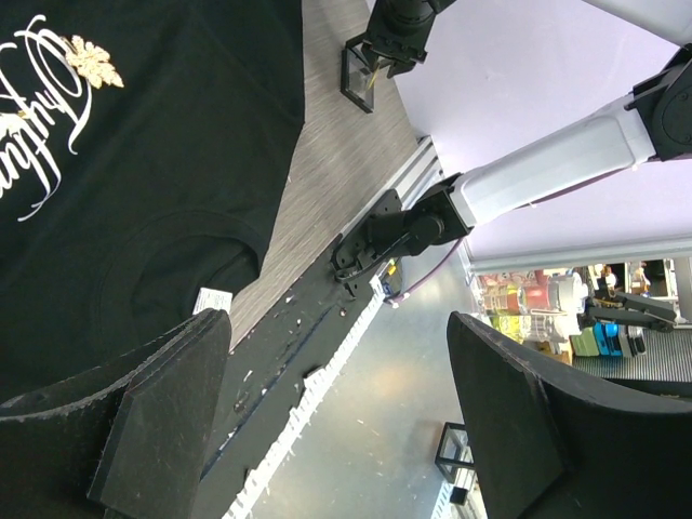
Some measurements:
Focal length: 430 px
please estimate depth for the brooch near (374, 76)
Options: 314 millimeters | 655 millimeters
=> 655 millimeters
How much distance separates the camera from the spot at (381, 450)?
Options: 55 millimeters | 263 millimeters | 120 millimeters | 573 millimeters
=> 573 millimeters
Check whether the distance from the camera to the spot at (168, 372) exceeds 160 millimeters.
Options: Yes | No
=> No
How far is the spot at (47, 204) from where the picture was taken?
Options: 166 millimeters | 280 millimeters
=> 280 millimeters
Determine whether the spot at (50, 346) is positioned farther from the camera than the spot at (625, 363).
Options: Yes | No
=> No
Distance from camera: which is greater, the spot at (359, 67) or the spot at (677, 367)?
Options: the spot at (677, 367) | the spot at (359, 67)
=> the spot at (677, 367)
